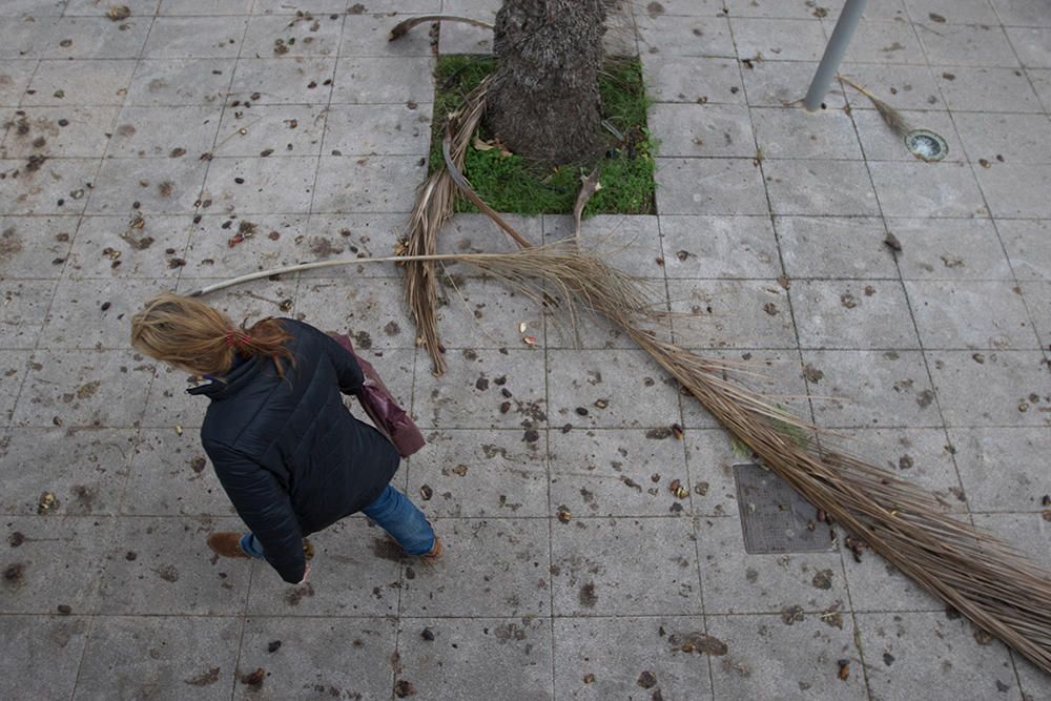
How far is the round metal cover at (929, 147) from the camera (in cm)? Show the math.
Endpoints: (905, 136), (947, 154)
Actual size ≈ 30.2 cm
Apparent size = √((947 − 905)² + (154 − 136)²) = 46 px
Focal length ≈ 720 px
Depth = focal length × actual size ÷ apparent size = 720 × 30.2 ÷ 46 = 472.7 cm
